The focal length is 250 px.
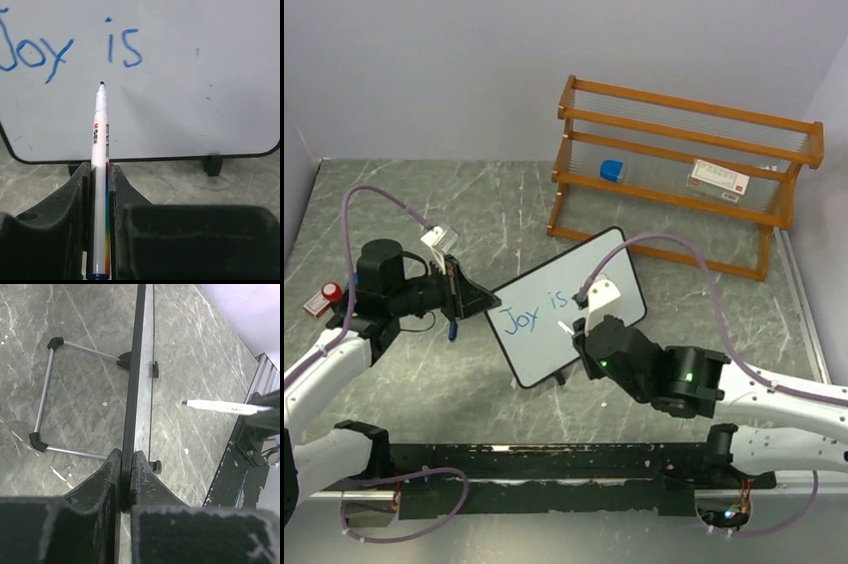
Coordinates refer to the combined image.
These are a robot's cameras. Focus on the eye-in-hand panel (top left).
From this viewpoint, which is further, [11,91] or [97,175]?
[11,91]

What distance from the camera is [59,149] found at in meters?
0.27

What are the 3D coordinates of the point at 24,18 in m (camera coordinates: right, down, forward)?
(-0.085, -0.090, 0.176)

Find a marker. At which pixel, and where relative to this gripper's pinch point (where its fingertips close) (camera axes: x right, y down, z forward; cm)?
[99,134], offset (-0.2, -2.1, 0.2)

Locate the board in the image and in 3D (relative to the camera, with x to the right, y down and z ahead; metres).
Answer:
(222, 82), at (0.070, -0.050, 0.228)

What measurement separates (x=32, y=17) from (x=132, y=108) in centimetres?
11.2

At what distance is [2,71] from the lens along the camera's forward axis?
202 mm

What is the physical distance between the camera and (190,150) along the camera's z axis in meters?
0.28

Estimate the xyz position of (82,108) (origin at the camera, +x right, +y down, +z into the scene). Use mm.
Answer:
(-55, -29, 234)

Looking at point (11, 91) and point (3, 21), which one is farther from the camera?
point (11, 91)

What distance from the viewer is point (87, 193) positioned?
11.5 cm

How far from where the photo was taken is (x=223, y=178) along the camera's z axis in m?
0.32

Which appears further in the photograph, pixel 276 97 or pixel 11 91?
pixel 276 97

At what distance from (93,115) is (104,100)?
0.08 m

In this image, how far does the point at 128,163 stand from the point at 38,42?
0.18 metres

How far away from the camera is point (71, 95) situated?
22.4cm

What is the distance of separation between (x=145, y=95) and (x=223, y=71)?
0.07 meters

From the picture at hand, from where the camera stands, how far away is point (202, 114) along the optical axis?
0.822 ft

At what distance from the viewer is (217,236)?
3.4 cm
